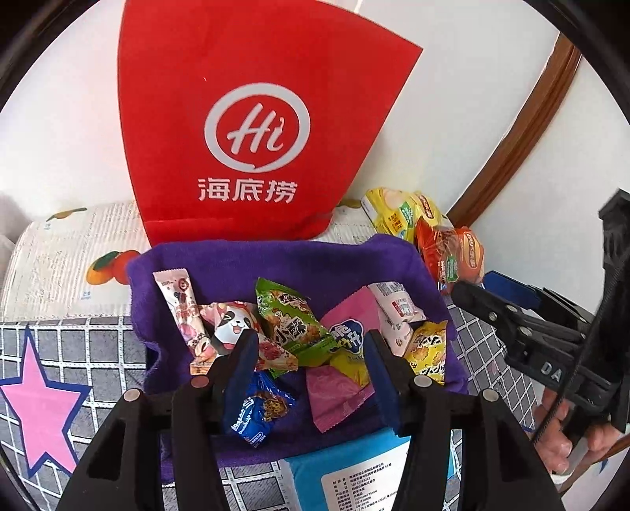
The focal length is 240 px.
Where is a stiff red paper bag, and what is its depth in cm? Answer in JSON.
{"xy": [254, 109], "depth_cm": 14.6}
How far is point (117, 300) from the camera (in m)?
0.200
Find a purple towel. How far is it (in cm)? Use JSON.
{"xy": [224, 270], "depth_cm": 24.3}
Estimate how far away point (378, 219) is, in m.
0.379
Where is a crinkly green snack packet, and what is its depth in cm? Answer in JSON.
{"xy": [294, 327], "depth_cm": 19.7}
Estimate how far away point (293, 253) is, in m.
0.269
